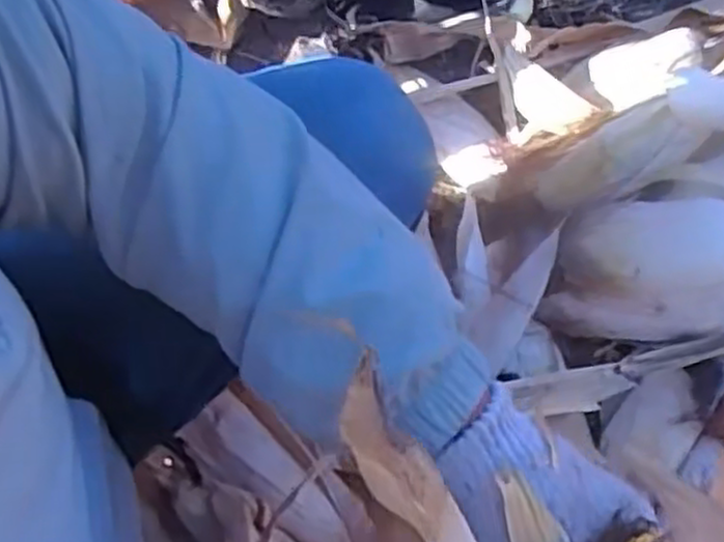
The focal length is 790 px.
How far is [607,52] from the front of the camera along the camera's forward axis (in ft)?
2.580

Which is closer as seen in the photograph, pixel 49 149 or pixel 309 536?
pixel 49 149

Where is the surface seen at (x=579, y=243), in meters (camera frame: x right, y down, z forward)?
(0.216, -0.027, 0.760)

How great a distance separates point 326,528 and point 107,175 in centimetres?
36.5

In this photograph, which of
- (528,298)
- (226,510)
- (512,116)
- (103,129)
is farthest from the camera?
(512,116)

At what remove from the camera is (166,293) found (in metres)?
0.385

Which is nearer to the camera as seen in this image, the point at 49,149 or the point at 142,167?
the point at 49,149

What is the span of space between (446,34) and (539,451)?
2.145ft

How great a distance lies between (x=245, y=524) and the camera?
0.574m

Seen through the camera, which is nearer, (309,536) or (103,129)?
(103,129)

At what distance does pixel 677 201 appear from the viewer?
2.378 feet

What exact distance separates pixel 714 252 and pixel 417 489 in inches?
20.22

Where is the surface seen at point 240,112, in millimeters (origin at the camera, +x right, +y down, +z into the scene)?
(-52, -70, 353)

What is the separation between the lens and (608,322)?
0.760 meters

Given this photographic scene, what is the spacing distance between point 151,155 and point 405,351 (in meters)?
0.134

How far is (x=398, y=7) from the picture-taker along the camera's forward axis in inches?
35.87

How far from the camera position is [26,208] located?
33.3 cm

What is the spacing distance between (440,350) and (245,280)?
0.094 m

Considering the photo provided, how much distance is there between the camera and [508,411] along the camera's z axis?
36.3 cm

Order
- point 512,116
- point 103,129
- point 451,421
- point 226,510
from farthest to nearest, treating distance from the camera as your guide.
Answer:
point 512,116 → point 226,510 → point 451,421 → point 103,129

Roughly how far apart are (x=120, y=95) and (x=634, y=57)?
61.2 cm

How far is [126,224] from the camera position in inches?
13.94

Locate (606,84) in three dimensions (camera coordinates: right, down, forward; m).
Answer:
(0.254, -0.194, 0.780)
